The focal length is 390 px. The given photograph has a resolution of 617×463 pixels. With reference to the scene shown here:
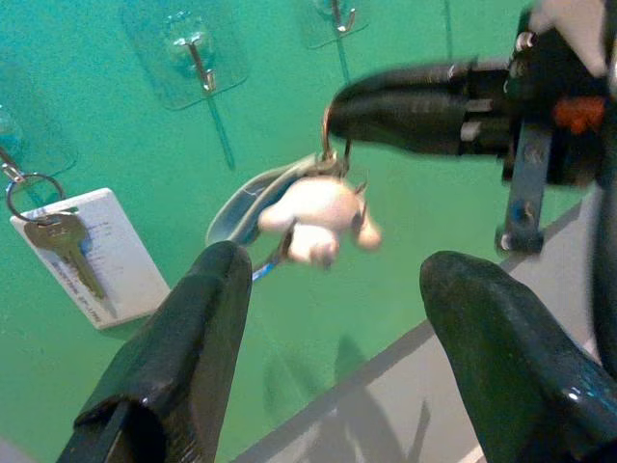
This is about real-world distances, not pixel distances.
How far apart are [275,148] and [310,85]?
0.048 m

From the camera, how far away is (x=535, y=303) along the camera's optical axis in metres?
0.072

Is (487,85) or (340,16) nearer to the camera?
(487,85)

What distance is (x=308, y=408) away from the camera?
0.420m

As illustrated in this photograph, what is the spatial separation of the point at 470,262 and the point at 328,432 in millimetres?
448

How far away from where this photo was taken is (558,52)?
11.5 cm

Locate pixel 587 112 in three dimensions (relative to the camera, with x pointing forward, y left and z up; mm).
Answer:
(120, -84, 36)

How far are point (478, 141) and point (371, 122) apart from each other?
40mm

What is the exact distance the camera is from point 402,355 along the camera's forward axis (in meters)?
0.477

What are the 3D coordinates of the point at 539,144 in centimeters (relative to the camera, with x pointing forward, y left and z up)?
(12.4, -7.2, 2.7)

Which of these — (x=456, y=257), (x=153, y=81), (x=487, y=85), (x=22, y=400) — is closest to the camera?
(x=456, y=257)

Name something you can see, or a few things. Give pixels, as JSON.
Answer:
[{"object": "charm", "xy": [318, 217]}]

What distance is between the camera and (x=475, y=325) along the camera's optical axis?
77 mm

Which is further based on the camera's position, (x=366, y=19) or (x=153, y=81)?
(x=366, y=19)

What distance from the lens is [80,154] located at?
0.213m

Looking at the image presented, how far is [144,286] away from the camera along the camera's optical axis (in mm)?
256

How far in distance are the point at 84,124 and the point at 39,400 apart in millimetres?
185

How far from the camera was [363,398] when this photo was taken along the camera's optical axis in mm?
479
